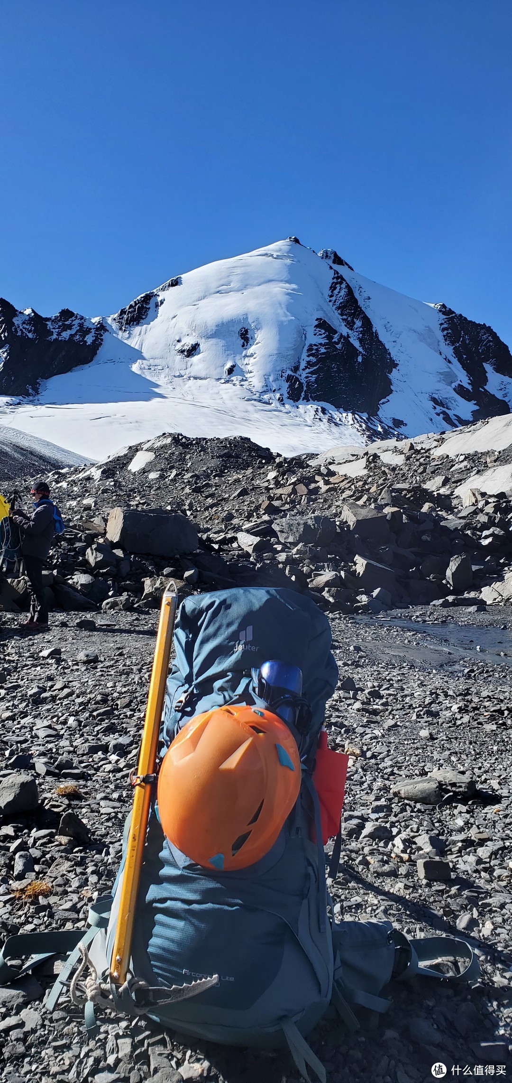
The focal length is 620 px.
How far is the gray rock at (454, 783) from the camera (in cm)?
420.7
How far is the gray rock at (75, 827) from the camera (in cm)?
346.3
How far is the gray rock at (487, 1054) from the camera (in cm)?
220.3
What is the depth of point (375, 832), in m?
3.721
